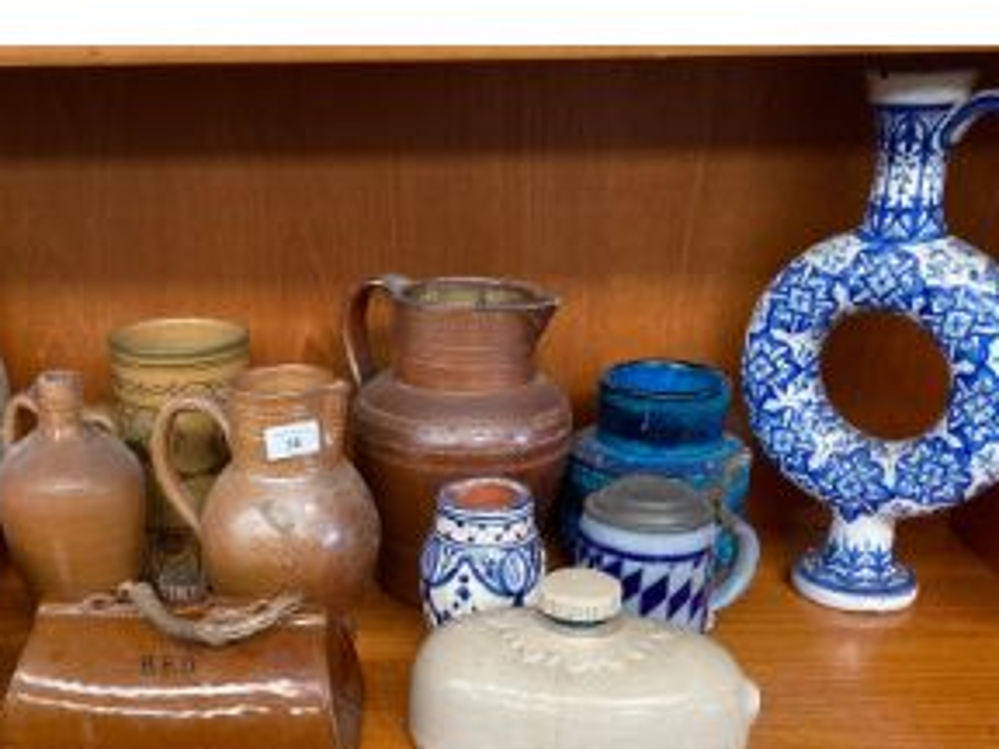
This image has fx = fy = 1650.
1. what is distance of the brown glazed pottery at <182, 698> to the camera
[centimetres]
99.6
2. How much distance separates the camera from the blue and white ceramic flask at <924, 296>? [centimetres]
110.7
